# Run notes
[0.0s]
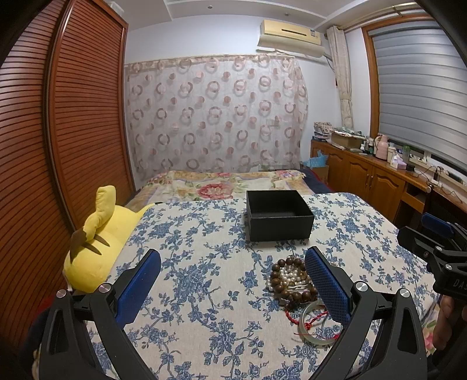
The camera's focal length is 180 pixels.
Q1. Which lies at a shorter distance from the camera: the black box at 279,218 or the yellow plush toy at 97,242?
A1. black box

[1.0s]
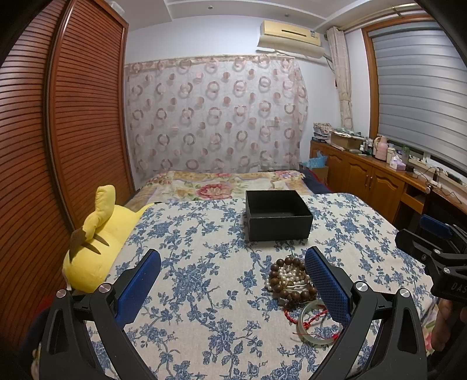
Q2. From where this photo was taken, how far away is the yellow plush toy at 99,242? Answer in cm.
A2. 45

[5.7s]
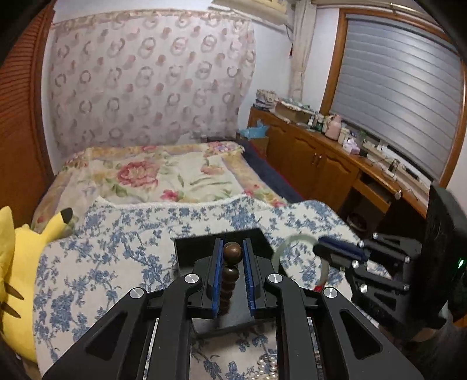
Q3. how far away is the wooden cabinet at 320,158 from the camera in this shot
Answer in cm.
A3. 135

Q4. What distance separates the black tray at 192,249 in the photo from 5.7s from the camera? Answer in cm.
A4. 24

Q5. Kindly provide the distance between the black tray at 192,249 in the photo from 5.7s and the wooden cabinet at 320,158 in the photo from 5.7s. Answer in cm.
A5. 143

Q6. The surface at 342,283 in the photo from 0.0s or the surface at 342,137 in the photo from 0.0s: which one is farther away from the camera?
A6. surface at 342,137 in the photo from 0.0s

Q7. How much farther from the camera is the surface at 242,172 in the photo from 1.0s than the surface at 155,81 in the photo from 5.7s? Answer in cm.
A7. 93

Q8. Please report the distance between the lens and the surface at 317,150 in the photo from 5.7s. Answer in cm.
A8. 138

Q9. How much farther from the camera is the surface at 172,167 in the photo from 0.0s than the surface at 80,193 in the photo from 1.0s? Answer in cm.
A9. 156

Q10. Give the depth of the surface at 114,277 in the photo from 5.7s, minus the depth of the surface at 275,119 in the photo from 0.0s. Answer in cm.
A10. -186

